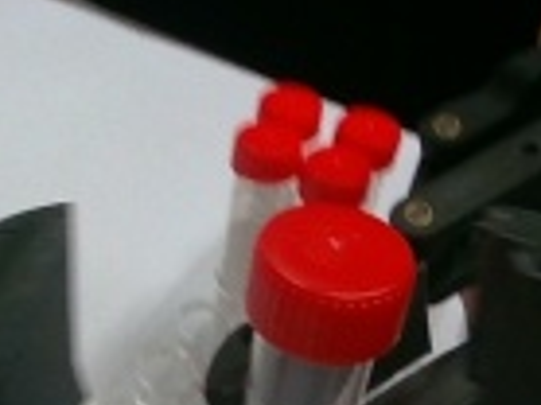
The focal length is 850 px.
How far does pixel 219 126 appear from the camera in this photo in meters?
0.49

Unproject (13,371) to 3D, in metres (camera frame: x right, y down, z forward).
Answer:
(-0.025, 0.016, 0.078)

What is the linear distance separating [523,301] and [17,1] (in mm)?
543

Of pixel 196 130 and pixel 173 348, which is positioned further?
pixel 196 130

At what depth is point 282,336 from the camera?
0.13m

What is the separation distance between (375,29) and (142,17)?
43.1 centimetres

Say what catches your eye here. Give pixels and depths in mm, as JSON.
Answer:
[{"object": "cap", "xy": [328, 282], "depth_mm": 131}]

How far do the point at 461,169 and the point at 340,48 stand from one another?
96.4cm

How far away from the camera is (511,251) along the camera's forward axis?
0.10m

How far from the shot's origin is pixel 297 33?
114.0 cm

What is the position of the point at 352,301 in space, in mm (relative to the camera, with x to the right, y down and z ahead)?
(12, 15, 130)

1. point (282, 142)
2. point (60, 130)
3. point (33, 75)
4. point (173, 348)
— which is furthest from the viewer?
point (33, 75)

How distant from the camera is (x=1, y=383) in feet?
0.24

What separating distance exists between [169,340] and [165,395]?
0.097 ft

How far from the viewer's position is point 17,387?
79 mm

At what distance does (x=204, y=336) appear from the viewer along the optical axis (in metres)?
0.36

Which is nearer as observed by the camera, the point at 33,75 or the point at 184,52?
the point at 33,75

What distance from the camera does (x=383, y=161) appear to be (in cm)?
26.1
